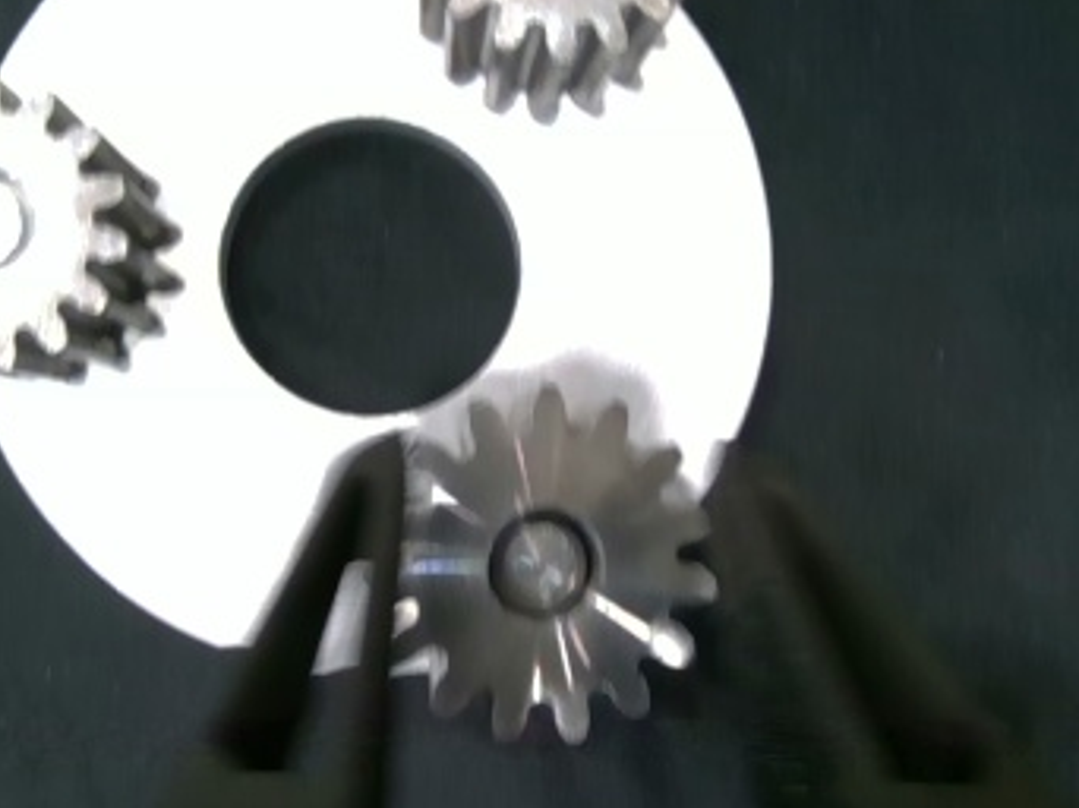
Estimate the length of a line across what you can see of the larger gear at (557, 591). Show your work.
Real size ≈ 3.6 cm
Opposite edges: (547, 706), (573, 420)
Apparent size = √((573 - 547)² + (706 - 420)²) = 287 px
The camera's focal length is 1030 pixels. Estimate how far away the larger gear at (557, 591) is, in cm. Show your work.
Distance = focal length · real size / apparent size = 1030 · 3.6 / 287 = 12.9 cm
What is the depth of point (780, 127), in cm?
18.0
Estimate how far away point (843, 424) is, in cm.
18.4
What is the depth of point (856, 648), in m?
0.092
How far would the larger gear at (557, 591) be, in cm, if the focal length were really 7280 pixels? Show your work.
Distance = focal length · real size / apparent size = 7280 · 3.6 / 287 = 91.3 cm
